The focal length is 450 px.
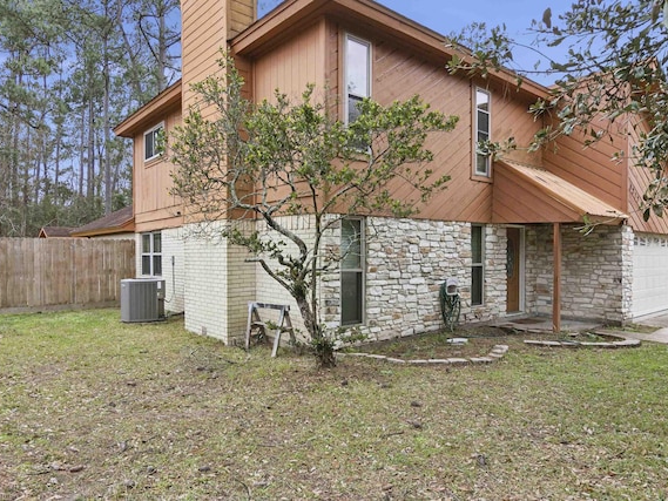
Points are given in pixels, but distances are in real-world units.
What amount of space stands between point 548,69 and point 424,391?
3315 millimetres

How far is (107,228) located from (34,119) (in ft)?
31.4

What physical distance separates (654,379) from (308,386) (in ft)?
13.0

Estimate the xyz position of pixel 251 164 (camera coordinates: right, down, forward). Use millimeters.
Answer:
(-964, -1003, 5278)

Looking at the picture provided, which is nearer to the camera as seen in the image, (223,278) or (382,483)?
(382,483)

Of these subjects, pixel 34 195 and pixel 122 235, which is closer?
pixel 122 235

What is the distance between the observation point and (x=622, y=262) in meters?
8.82

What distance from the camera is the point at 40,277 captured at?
10859 mm

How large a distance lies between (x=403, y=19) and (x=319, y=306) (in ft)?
14.5

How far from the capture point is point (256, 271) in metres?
7.49

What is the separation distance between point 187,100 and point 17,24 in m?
12.2

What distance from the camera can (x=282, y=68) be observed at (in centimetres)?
696

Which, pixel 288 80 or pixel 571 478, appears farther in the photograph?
pixel 288 80

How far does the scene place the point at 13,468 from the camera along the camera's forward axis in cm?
314

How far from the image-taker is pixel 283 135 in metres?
4.88

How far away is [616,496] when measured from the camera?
9.29 ft

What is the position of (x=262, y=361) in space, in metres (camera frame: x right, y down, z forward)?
(-0.96, 1.49, 6.02)

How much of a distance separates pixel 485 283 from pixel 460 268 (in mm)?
875

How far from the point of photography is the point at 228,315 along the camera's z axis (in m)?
7.16

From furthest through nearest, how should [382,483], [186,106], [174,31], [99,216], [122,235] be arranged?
[99,216] → [174,31] → [122,235] → [186,106] → [382,483]

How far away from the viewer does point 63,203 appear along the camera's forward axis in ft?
79.2

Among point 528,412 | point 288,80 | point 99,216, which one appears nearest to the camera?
point 528,412

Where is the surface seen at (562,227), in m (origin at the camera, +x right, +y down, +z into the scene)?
(4.89, -0.50, 9.85)
